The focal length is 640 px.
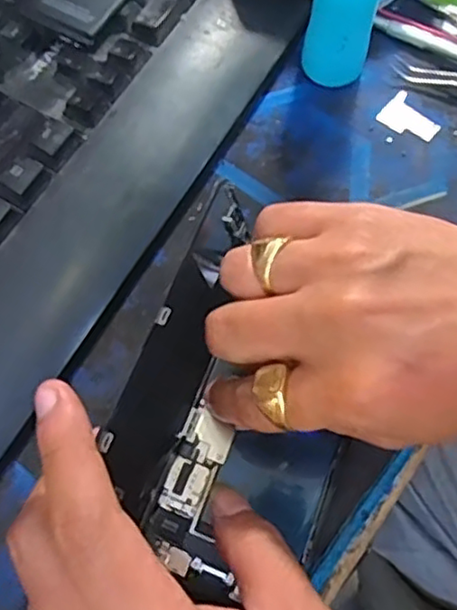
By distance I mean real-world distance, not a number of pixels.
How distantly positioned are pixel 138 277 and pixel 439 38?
22.1 cm

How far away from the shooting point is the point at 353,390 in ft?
0.682

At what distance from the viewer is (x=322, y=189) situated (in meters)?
0.334

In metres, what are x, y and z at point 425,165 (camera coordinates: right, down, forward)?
(0.105, -0.074, 0.339)

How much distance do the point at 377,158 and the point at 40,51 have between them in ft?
0.624

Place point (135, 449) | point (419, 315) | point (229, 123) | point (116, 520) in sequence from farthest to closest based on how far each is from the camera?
point (229, 123) → point (135, 449) → point (419, 315) → point (116, 520)

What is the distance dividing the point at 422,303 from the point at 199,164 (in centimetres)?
15.8

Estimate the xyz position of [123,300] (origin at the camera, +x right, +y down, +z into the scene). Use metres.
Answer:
(-0.051, -0.002, 0.311)

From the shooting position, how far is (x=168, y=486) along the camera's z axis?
10.71 inches

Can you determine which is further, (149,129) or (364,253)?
(149,129)

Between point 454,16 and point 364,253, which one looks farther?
point 454,16

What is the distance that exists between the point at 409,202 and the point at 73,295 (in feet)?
0.579

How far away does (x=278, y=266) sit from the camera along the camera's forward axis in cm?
23.2

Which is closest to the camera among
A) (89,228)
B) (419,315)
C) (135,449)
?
(419,315)

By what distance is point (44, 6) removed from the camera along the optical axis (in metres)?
0.335

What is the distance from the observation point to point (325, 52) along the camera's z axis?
1.112 ft

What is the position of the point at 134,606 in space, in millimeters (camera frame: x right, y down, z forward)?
(-26, 84, 182)

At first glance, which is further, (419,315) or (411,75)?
(411,75)

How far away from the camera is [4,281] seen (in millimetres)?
292

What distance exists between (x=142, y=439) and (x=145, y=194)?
121mm

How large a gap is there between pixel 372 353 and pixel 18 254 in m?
0.173

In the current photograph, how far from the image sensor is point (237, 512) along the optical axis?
24.5cm

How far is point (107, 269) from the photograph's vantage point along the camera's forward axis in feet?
1.019
